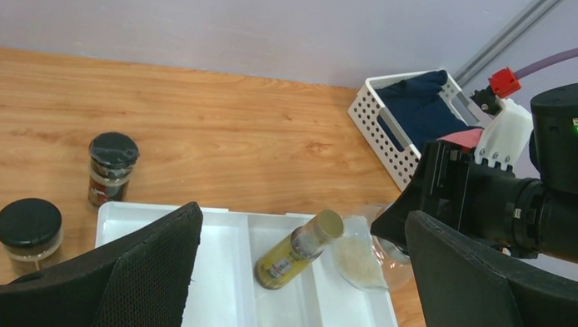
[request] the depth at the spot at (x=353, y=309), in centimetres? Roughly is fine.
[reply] The spot at (x=353, y=309) appears at a camera distance of 47 centimetres.
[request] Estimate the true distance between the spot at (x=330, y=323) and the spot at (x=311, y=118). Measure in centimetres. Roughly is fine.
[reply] The real-world distance between the spot at (x=330, y=323) and the spot at (x=311, y=118) is approximately 34 centimetres.
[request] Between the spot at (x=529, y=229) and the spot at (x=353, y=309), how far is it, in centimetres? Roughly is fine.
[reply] The distance separating the spot at (x=353, y=309) and the spot at (x=529, y=229) is roughly 27 centimetres.
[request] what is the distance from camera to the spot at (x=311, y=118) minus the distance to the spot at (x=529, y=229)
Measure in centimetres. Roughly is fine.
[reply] The front-to-back separation from the spot at (x=529, y=229) back to the spot at (x=311, y=118) is 39 centimetres.
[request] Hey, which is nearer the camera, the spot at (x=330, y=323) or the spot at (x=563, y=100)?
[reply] Checking the spot at (x=330, y=323) against the spot at (x=563, y=100), the one with less depth is the spot at (x=563, y=100).
